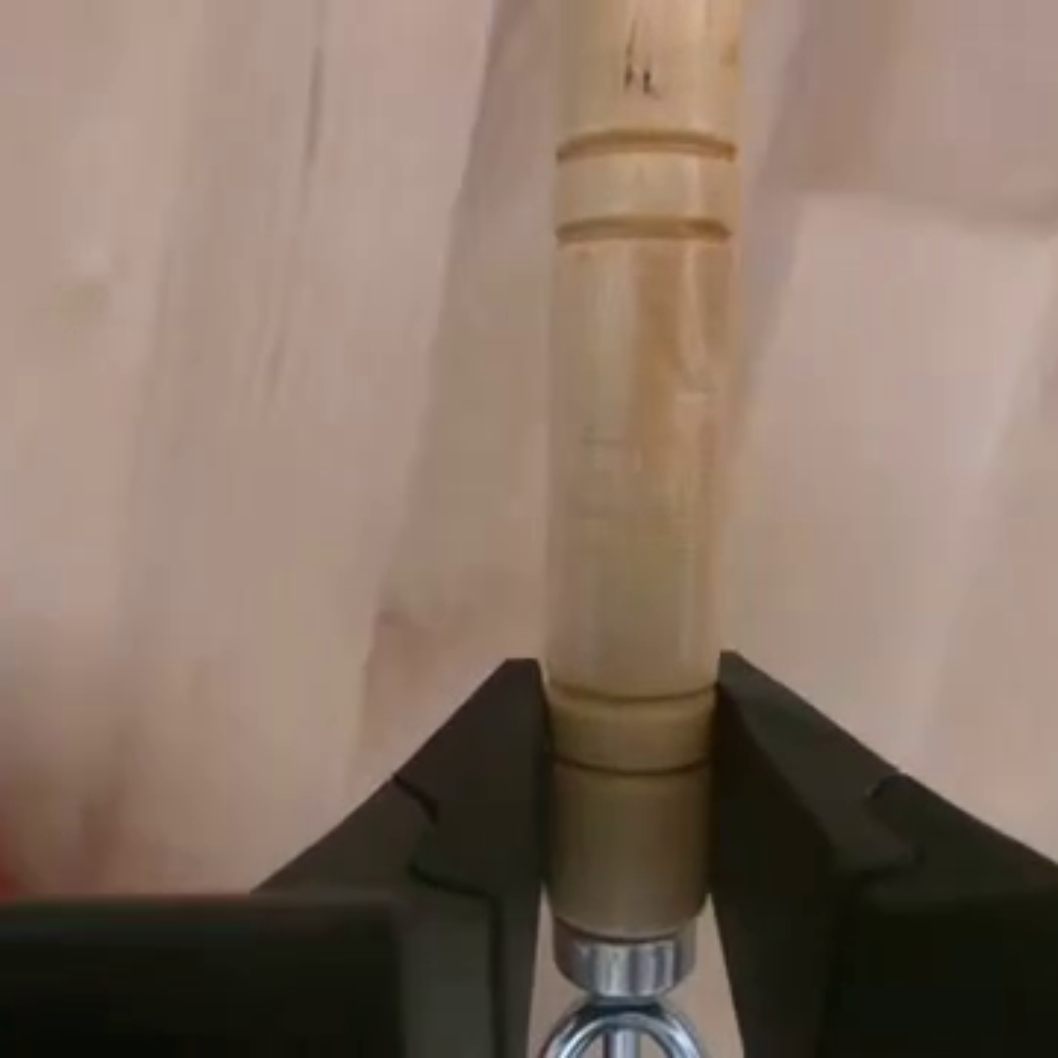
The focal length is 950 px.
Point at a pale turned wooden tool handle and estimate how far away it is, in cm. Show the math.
Pixel: (653, 48)
Edges: (553, 466), (720, 469)
Apparent span = √((720 - 553)² + (469 - 466)²) = 167 px
True span ≈ 1.6 cm
Depth = focal length · true span / apparent span = 950 · 1.6 / 167 = 9.1 cm
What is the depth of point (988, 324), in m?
0.14
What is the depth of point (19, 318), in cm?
15.7
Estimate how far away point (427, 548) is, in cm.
15.6
